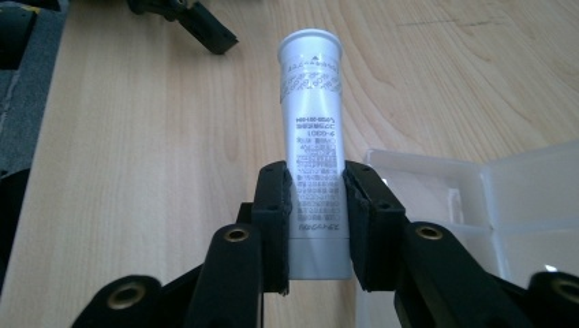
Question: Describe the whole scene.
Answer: A black gripper holds a white cylindrical tube with printed text over a light wood-grain table. A clear plastic box sits to the right, and part of a black object is visible near the top left. A dark floor shows beyond the table's left edge.

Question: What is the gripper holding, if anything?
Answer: A white tube with printed text

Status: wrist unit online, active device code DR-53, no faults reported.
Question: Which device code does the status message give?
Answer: The active device code is DR-53.

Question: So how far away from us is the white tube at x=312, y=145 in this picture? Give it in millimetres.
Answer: Depth: 95 mm.

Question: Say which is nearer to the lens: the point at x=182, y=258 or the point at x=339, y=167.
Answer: Looks like the point at x=339, y=167.

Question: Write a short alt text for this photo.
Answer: Robot gripper above a wooden table

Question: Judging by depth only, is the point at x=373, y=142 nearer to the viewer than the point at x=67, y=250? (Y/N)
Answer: N.

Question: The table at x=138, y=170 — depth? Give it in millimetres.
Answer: It's roughly 189 mm from the lens.

